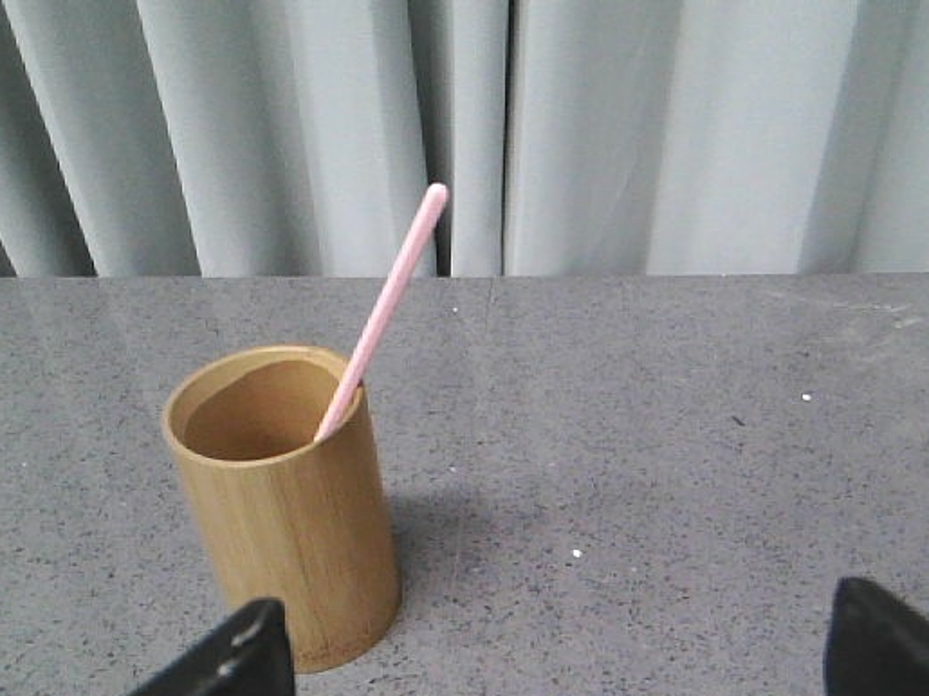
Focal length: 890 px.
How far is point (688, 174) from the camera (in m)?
0.698
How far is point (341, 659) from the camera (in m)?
0.412
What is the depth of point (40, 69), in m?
0.621
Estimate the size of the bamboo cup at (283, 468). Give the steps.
Actual size ≈ 14.8 cm
Endpoints: (243, 352), (349, 659)
Size in the image = sqrt((349 - 243)^2 + (659 - 352)^2) = 325 px
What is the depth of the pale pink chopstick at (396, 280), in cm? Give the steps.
Actual size ≈ 11.1 cm
Endpoints: (321, 439), (442, 185)
Size in the image = sqrt((442 - 321)^2 + (439 - 185)^2) = 281 px
Depth = focal length * actual size / size in the image = 890 * 11.1 / 281 = 35.2 cm
